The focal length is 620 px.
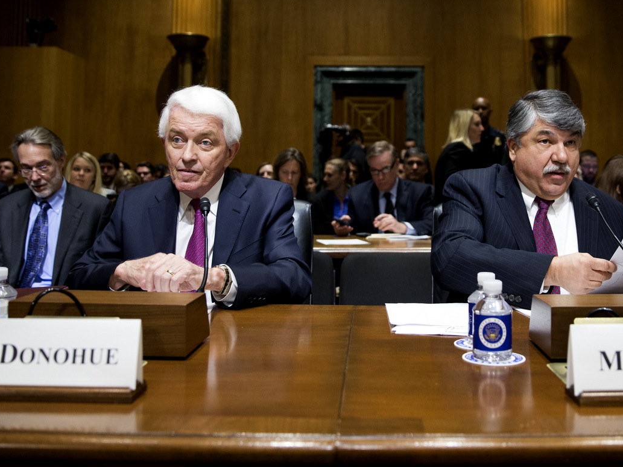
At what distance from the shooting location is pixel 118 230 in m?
1.84

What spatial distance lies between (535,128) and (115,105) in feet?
21.8

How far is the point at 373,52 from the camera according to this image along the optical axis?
7.28m

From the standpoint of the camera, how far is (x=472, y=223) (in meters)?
1.78

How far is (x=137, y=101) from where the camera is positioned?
297 inches

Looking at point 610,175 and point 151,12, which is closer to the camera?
point 610,175

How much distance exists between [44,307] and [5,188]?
15.7 feet

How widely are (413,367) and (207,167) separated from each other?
1.01 m

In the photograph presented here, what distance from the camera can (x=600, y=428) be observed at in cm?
70

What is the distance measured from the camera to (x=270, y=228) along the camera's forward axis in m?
1.83

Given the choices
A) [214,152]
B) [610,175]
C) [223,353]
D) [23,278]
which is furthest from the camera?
[610,175]

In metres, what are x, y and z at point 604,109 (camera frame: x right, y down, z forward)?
(3.49, -1.48, 7.08)

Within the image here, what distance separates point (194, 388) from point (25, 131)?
7.71ft

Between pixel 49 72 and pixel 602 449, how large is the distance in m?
7.26

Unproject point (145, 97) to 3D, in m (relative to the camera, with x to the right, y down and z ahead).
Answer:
(-1.96, -1.62, 7.53)

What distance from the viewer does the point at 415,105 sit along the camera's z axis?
7286 millimetres

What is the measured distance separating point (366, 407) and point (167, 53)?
7356mm

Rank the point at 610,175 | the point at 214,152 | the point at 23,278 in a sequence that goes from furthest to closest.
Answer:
the point at 610,175, the point at 23,278, the point at 214,152

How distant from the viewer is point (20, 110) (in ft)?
22.6

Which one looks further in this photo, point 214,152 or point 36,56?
point 36,56

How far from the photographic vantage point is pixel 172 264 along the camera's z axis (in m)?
1.41

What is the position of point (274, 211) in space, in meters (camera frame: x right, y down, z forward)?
(-0.11, -0.07, 1.84)

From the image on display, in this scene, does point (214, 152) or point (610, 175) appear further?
point (610, 175)
